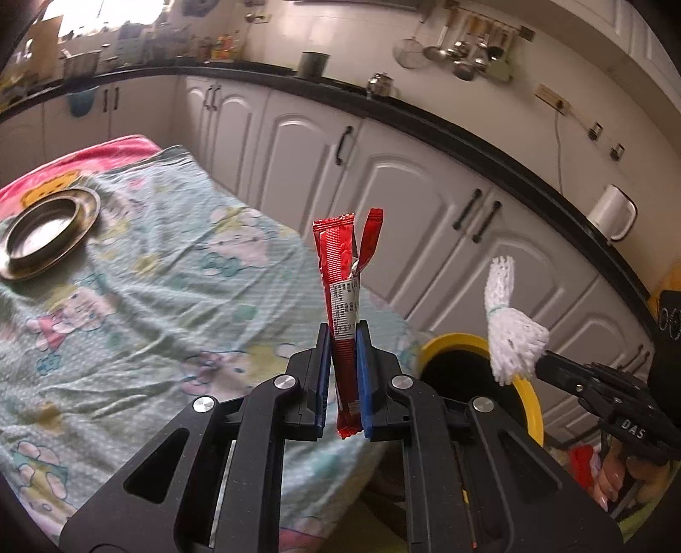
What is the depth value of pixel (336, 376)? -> 0.11m.
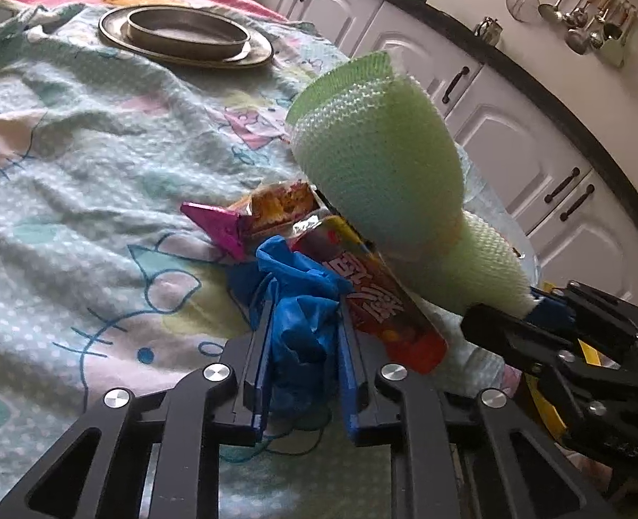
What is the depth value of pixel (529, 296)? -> 0.12m.
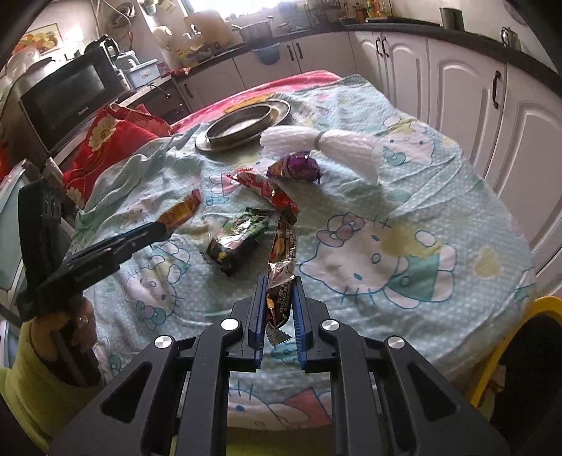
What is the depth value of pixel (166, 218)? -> 0.20m.
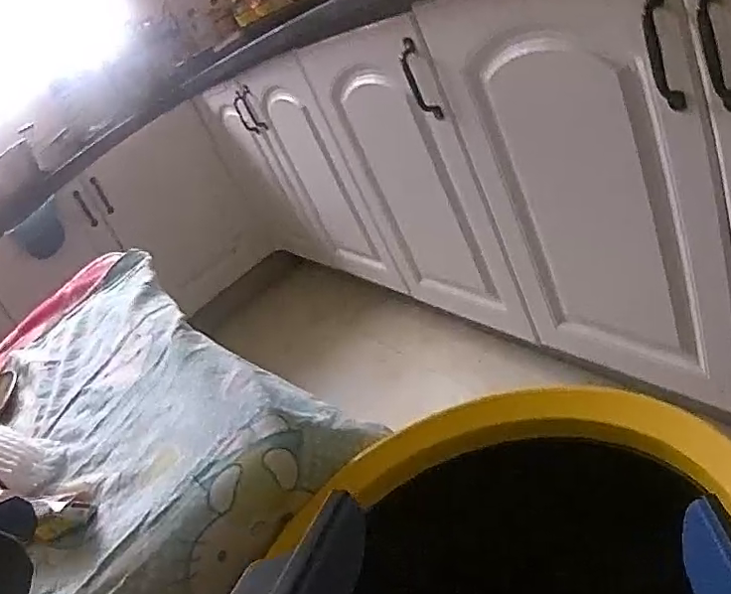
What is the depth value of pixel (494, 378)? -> 1.13m.
